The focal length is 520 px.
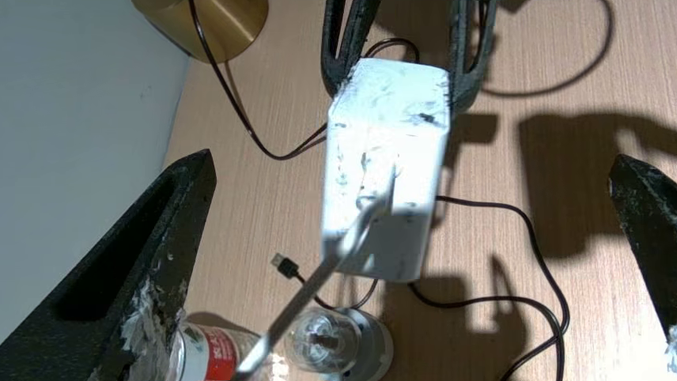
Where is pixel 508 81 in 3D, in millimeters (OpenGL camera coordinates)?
(155, 100, -460)

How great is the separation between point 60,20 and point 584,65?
1.721 ft

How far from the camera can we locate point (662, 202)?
0.308ft

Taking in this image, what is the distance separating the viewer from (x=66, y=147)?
556mm

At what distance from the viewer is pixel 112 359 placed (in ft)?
0.237

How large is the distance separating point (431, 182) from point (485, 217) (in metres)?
0.324

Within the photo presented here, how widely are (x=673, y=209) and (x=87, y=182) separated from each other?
0.589 metres

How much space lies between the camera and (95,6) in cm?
59.3

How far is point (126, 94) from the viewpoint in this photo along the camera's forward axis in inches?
24.54

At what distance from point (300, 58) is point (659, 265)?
0.548 meters

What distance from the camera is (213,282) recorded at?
21.57 inches

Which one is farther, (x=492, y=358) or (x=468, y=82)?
(x=492, y=358)

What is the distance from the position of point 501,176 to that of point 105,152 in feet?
1.429

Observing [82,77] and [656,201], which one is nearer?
[656,201]

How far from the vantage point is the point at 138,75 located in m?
0.641

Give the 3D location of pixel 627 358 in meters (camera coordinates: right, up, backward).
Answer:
(0.203, -0.118, -0.346)

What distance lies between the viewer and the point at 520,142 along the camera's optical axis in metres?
0.433

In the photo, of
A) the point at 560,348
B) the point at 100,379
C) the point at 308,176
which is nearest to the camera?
the point at 100,379

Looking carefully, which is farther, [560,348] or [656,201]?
[560,348]

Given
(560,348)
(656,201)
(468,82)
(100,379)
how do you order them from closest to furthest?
(100,379), (656,201), (468,82), (560,348)

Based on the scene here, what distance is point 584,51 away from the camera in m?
0.435

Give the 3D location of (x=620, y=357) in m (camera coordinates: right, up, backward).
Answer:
(0.199, -0.118, -0.348)

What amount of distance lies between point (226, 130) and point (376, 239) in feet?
1.704
